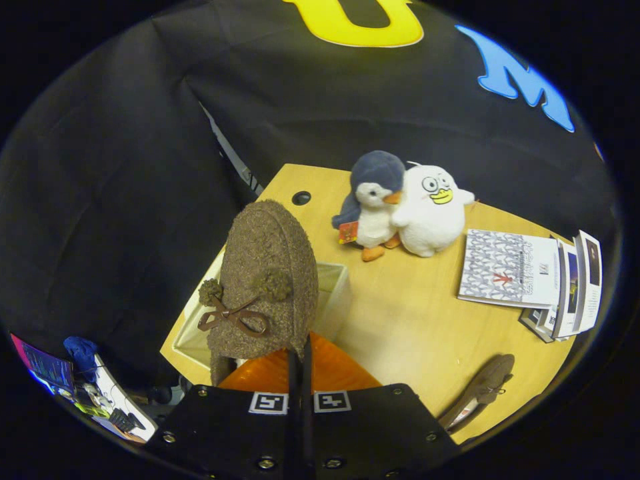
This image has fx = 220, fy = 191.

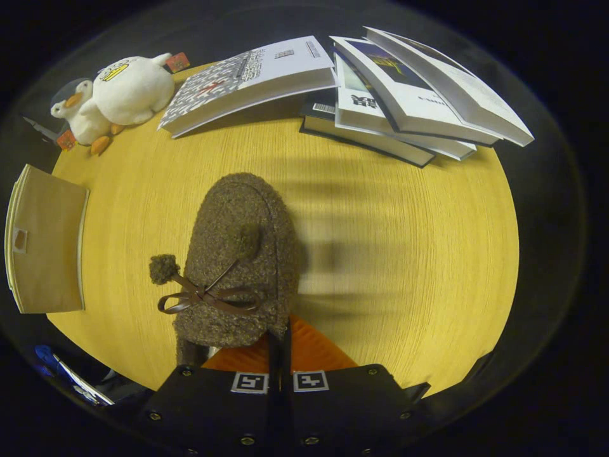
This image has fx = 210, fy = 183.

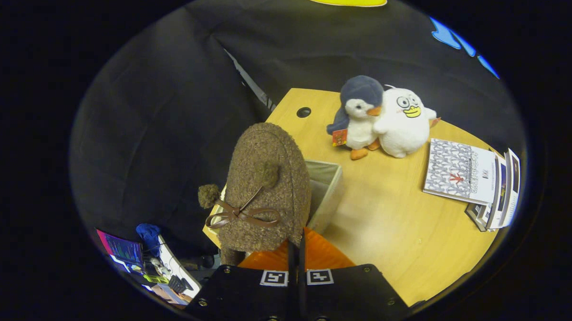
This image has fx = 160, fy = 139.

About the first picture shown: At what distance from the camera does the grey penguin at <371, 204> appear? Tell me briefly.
Close to 350 millimetres.
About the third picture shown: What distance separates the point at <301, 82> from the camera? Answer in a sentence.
The depth is 657 millimetres.
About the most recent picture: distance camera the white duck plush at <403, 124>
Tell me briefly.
258 millimetres.
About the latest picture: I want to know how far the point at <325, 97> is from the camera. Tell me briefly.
564 millimetres, roughly.
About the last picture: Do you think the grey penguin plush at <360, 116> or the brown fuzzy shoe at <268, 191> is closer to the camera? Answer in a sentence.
The brown fuzzy shoe sits closer.
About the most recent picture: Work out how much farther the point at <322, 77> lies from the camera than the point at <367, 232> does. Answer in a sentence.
The gap is 266 millimetres.
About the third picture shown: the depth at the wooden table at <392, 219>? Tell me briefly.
292 millimetres from the camera.
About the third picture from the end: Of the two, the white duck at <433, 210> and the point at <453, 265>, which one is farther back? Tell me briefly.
the point at <453, 265>
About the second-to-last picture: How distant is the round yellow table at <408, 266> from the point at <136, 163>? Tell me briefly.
Just about 419 millimetres.
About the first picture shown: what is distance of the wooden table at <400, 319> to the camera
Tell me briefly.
378 millimetres or so.
